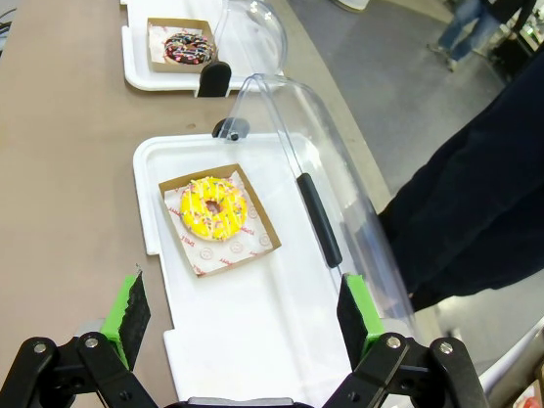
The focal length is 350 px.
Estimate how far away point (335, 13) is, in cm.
285.3
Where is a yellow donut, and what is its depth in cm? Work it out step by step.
Pixel: (211, 202)
Edges: (180, 208), (246, 208)
Size in the image = 246 − 180 = 66 px
Physical size ≈ 9.2 cm
Depth = focal length × physical size ÷ size in the image = 350 × 9.2 ÷ 66 = 48.8 cm
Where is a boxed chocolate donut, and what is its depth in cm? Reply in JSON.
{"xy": [181, 44], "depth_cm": 62.7}
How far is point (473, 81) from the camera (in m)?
3.16
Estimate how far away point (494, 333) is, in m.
1.64
